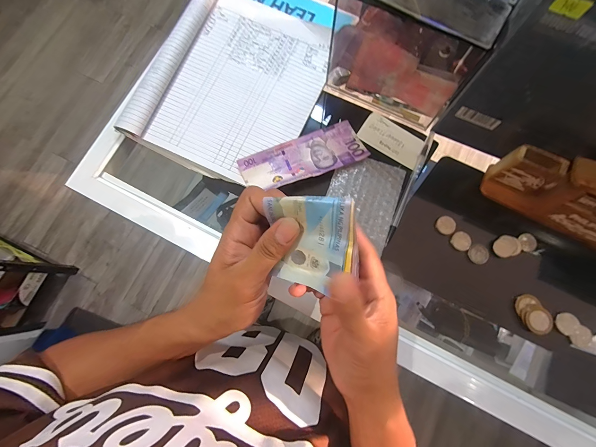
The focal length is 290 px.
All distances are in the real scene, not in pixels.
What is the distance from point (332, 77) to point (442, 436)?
1505mm

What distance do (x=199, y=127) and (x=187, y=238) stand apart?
0.15 m

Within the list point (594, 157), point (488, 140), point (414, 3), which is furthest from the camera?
point (488, 140)

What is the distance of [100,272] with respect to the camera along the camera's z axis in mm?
1373

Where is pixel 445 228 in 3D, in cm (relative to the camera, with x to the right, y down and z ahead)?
(18.4, 0.6, 35.6)

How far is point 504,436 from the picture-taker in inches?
47.98

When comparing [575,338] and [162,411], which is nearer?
[162,411]

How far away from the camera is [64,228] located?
1399 mm

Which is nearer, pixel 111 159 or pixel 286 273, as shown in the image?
pixel 286 273

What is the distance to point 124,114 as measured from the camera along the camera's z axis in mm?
365

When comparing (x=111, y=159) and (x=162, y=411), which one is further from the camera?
(x=111, y=159)

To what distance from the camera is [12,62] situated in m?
1.55

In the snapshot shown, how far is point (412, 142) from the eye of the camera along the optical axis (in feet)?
1.23

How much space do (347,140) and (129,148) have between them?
30.1cm

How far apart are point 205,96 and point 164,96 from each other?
0.175 feet

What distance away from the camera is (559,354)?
0.54 m

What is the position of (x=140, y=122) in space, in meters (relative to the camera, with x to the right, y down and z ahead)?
(-0.204, -0.131, 0.370)

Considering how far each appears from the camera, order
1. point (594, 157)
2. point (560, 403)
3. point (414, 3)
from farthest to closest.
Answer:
point (560, 403) → point (594, 157) → point (414, 3)

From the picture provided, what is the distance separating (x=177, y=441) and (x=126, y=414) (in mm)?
42

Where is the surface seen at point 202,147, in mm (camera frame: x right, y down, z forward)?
(-124, -99, 370)

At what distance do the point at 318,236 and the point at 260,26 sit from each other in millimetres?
346

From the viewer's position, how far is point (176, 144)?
1.212 ft

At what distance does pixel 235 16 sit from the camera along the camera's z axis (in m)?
0.40
